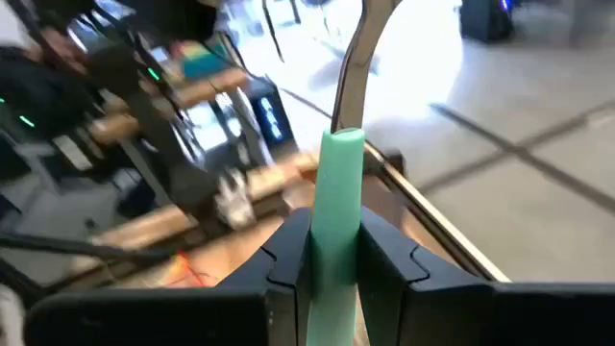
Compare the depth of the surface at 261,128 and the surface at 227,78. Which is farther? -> surface at 261,128
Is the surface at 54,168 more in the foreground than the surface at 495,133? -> yes
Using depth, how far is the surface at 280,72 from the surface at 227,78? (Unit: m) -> 2.33
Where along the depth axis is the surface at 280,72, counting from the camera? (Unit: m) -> 3.75
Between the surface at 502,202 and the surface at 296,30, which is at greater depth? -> surface at 296,30
